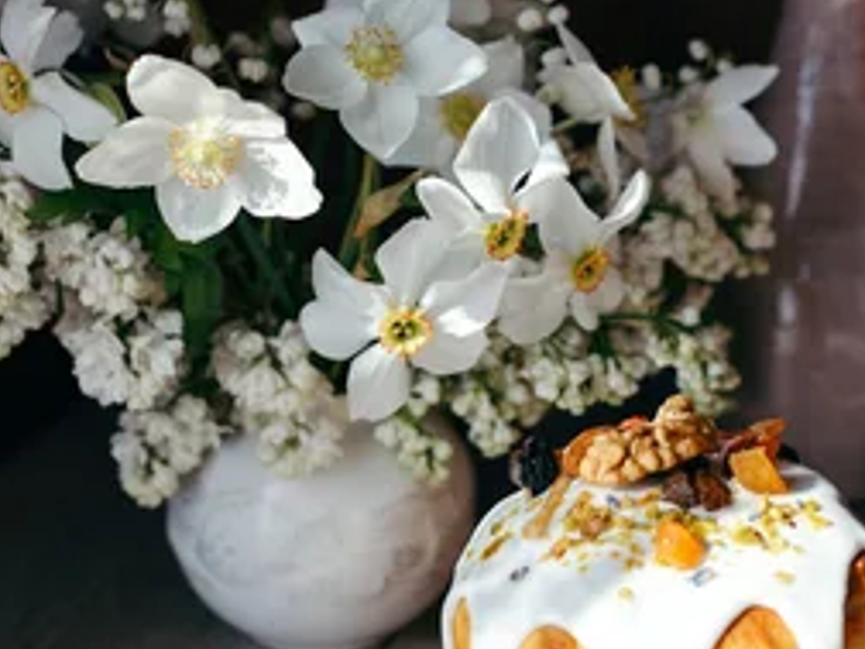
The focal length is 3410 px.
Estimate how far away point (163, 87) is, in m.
0.790
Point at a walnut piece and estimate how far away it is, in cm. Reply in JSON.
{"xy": [640, 444], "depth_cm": 76.9}
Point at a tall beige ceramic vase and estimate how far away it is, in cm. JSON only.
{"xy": [849, 238], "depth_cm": 95.7}
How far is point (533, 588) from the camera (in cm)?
75.1
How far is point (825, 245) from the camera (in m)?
0.956
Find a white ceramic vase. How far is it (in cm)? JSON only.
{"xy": [320, 544], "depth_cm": 85.7}
